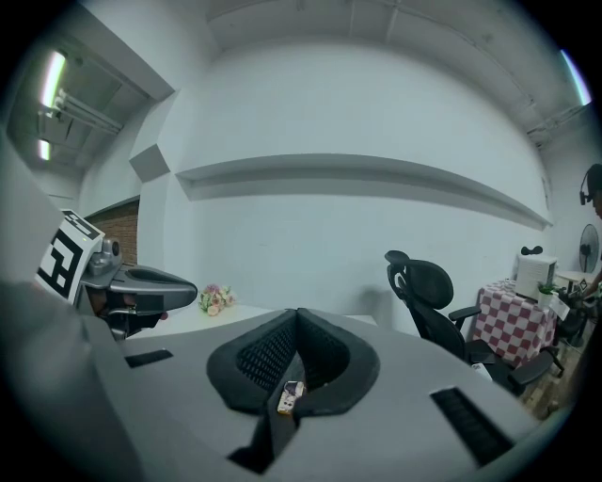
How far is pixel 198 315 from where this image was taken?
1.519 ft

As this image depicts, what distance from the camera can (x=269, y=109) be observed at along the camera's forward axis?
60.8cm

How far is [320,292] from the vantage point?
29.72 inches

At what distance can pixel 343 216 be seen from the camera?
29.01 inches

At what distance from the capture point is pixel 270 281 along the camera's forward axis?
0.781 m

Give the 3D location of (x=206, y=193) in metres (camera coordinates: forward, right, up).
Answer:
(0.817, -0.614, 0.299)

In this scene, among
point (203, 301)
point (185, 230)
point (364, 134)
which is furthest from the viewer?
point (185, 230)

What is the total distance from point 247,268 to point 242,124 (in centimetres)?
81.6

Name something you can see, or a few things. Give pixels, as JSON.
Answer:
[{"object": "tag", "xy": [289, 393]}]

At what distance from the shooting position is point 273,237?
0.776 m

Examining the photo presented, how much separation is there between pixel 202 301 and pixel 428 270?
0.793m

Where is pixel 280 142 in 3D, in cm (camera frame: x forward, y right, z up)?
(60.6, -9.1, 46.3)

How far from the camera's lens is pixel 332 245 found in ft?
2.444

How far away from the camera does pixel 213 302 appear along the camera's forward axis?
1.610 feet

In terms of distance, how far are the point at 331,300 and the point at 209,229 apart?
2.824ft

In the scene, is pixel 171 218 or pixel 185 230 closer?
pixel 171 218

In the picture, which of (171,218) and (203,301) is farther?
(171,218)

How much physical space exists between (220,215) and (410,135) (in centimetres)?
119.2
